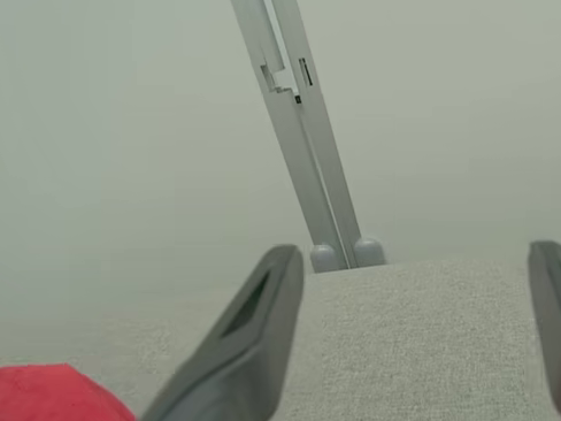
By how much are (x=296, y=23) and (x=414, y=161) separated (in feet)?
0.760

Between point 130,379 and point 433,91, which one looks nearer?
point 130,379

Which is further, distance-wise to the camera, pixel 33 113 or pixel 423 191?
pixel 33 113

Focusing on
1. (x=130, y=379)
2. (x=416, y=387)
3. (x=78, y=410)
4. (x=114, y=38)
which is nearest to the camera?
(x=78, y=410)

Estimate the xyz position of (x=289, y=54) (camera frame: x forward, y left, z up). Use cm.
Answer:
(73.7, -1.3, 19.9)

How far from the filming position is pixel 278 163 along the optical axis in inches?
31.64

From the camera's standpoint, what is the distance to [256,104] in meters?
0.777

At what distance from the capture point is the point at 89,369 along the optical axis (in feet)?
1.471

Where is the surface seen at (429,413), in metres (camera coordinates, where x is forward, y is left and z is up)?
(0.287, -0.078, -0.107)

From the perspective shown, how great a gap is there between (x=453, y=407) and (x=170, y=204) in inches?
25.90

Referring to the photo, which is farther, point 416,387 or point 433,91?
point 433,91

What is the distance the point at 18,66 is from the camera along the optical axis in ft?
2.808

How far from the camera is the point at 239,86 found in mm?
773

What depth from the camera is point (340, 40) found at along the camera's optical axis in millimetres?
707

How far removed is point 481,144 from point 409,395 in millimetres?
480

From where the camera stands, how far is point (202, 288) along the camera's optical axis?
36.74 inches

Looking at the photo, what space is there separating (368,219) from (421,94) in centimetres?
19.5

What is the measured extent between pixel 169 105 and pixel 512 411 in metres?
0.653

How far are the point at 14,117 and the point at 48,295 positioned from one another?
0.997ft

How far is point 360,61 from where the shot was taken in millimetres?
710

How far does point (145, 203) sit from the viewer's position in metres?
0.896

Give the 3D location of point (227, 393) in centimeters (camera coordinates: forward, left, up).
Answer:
(8.1, 0.7, -2.5)

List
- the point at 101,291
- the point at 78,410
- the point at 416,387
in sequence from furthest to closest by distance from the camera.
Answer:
the point at 101,291
the point at 416,387
the point at 78,410
